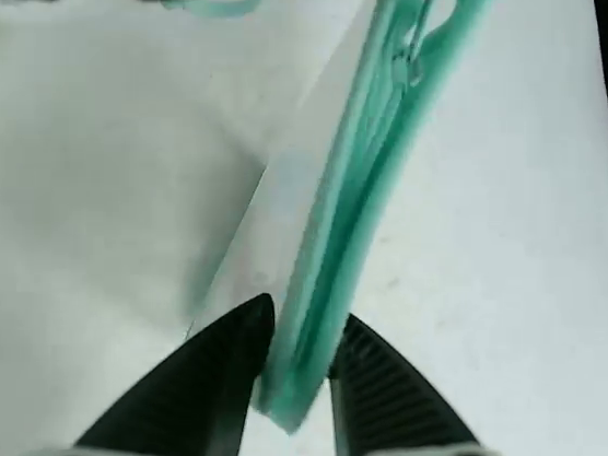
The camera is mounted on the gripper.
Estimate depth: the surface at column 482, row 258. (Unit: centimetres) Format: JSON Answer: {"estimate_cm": 35}
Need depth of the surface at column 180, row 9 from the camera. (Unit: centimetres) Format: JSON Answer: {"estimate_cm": 28}
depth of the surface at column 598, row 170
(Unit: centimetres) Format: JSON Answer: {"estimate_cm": 38}
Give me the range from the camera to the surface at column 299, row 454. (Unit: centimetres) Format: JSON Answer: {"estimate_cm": 32}
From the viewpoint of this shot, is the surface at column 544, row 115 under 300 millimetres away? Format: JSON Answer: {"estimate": false}
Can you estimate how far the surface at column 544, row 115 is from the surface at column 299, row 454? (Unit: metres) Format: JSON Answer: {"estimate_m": 0.29}
